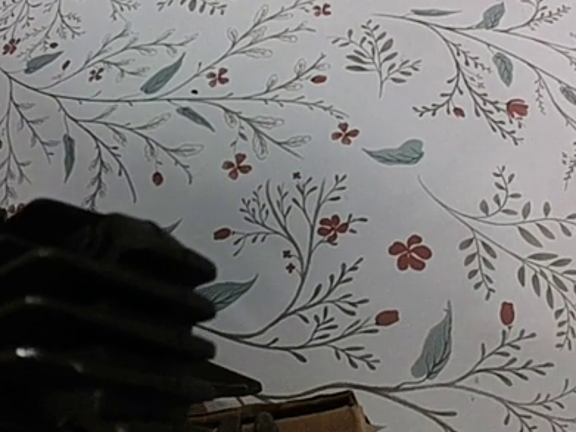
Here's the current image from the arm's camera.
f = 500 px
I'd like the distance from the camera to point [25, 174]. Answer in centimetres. 27.0
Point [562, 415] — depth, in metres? 0.166
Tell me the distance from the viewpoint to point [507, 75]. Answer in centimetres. 23.8
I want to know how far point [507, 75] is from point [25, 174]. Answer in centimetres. 27.6
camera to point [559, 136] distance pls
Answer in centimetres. 21.7
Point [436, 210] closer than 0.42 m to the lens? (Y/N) Y.
